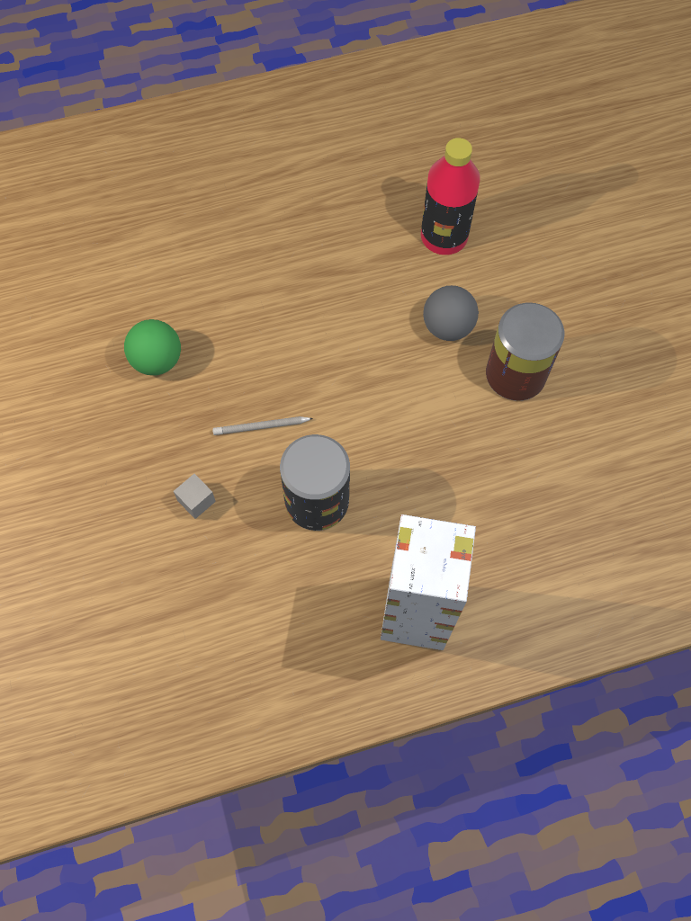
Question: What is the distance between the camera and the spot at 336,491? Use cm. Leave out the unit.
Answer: 102.1

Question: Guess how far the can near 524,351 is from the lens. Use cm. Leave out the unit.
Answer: 108.3

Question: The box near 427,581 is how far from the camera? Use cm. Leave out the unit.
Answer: 87.7

